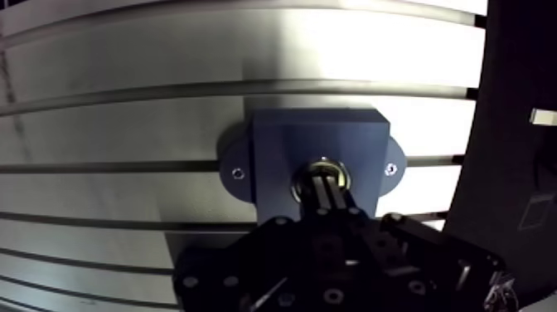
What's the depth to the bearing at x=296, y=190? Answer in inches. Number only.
6.9
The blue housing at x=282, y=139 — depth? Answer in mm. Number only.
167
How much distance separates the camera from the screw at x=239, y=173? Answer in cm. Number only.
19.3
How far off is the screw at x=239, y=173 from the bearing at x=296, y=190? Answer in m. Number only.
0.039
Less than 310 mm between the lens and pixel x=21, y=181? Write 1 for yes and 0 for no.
1
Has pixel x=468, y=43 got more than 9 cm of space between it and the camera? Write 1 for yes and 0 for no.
1
